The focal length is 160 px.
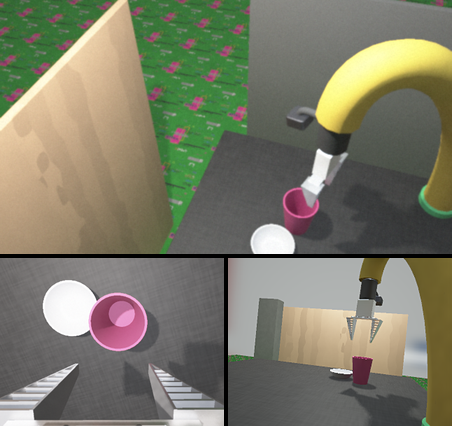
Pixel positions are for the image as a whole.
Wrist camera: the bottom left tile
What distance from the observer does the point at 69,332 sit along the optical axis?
301mm

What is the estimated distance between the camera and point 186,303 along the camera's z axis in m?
0.283

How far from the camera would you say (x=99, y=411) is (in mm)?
371

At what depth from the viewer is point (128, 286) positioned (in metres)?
0.287

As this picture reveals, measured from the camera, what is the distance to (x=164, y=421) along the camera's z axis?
0.082 meters

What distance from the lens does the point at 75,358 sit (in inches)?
13.45

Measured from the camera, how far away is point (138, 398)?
0.352 metres

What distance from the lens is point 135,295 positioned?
28.9 cm
